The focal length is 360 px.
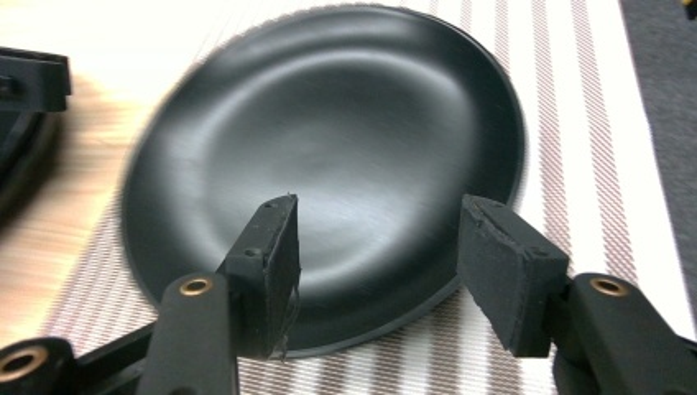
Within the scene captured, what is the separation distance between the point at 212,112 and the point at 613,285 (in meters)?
0.228

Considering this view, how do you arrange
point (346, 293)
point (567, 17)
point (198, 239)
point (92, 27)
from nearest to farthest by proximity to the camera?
1. point (346, 293)
2. point (198, 239)
3. point (567, 17)
4. point (92, 27)

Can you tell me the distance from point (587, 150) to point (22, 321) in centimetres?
31.8

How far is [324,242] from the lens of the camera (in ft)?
0.585

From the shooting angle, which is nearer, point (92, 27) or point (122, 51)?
point (122, 51)

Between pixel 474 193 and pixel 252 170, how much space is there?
126 mm

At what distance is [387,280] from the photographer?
0.522 feet

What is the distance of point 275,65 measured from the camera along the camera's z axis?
0.243m

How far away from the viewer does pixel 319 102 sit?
225 mm

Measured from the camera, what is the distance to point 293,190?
0.200m

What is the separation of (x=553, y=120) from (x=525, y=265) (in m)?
0.149

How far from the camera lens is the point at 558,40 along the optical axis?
21.5 centimetres

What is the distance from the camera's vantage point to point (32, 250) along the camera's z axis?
0.743ft

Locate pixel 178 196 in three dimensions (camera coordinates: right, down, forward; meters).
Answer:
(-0.097, 0.000, 0.204)

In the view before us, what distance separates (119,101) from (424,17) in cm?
24.4

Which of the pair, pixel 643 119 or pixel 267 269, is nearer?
pixel 267 269

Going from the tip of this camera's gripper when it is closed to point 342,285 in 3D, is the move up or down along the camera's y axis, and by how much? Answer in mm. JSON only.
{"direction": "down", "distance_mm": 34}

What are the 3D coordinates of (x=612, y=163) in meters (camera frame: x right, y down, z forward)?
(0.126, -0.016, 0.169)

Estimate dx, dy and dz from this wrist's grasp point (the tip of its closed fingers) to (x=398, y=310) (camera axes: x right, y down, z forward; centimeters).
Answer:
(1.1, 3.7, 2.4)

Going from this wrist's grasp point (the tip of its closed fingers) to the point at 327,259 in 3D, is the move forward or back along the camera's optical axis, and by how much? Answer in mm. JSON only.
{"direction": "forward", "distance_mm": 61}

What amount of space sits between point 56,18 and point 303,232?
41.3 cm

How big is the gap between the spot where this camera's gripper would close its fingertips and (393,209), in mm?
69

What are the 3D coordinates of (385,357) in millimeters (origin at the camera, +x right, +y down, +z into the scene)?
(16, 67, 150)

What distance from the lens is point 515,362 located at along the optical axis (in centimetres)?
13.8

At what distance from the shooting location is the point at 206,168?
8.59 inches

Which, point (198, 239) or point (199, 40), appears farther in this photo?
point (199, 40)

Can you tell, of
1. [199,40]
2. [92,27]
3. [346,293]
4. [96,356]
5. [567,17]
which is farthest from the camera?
[92,27]
